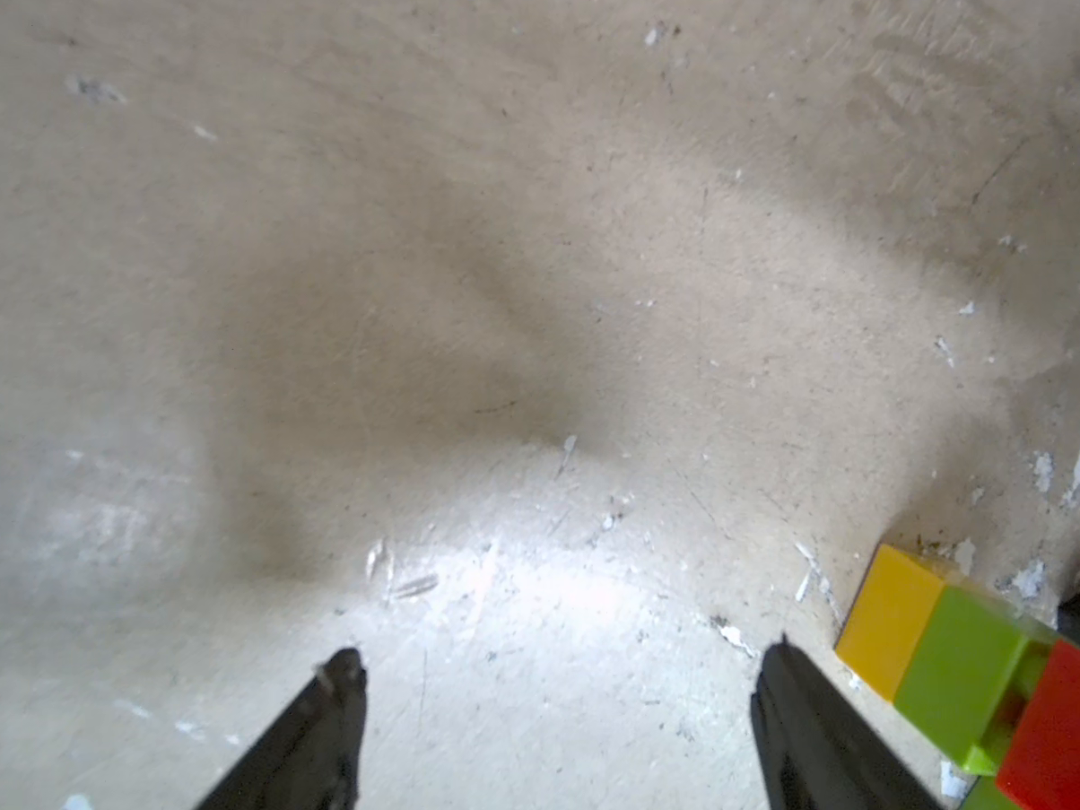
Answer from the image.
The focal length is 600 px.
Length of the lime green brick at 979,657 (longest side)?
3.4 centimetres

